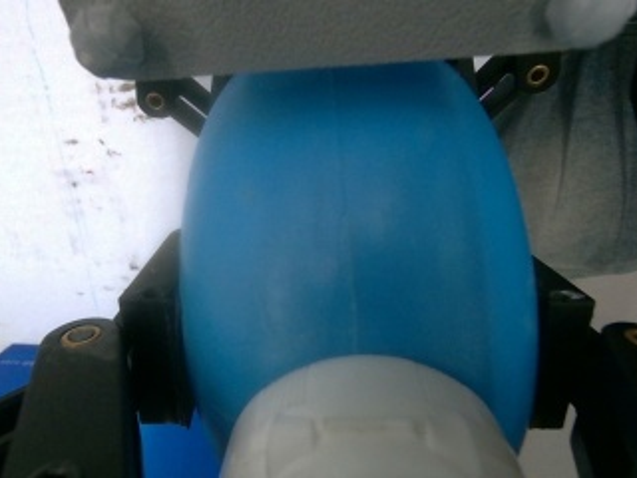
Operator: Could you figure out which of point (480, 84) and point (395, 247) is farther away?
Robot: point (480, 84)
Operator: For this image, is the whitish cap @ (369, 423) less than 2.6 centimetres away from the camera?
Robot: No
Operator: How far does the camera sit from point (351, 208), in centimeters? Roughly is fine.
Robot: 7
Operator: From where this photo was taken, how far away is point (208, 315), in centimeters? Roughly is fine.
Robot: 7
Operator: 10 centimetres — is point (293, 102) closer than that to the camera?
Robot: Yes
Operator: Which lies at a shorter distance from the camera: point (225, 369) or point (24, 277)?
Robot: point (225, 369)
